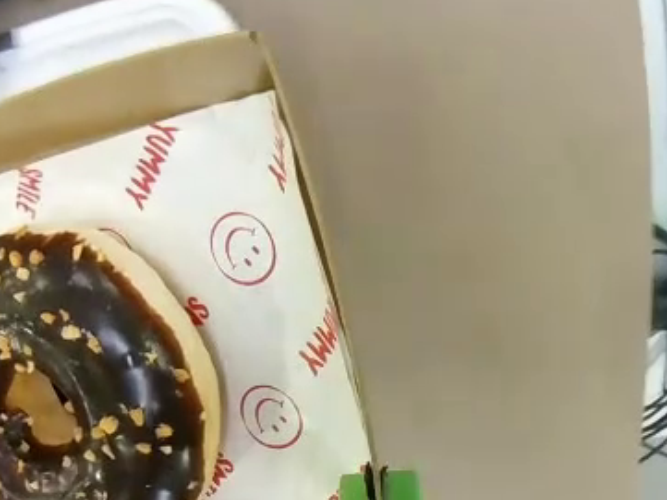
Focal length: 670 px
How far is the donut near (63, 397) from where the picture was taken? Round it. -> 0.15 m
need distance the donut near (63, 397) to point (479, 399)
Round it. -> 0.37 m
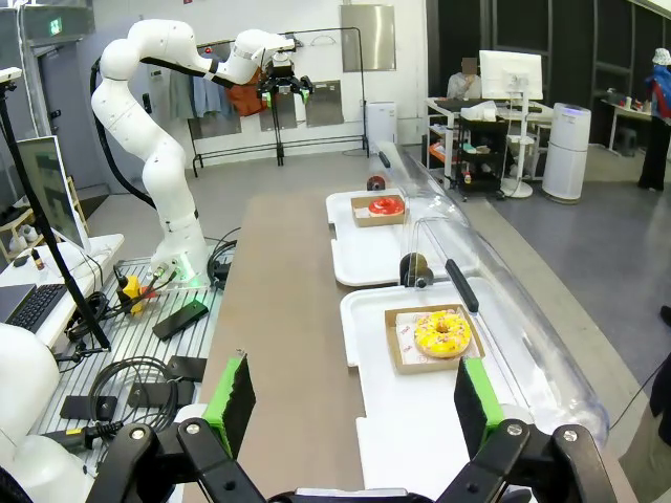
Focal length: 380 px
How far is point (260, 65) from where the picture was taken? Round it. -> 0.99 m
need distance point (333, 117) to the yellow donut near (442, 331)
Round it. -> 3.90 m
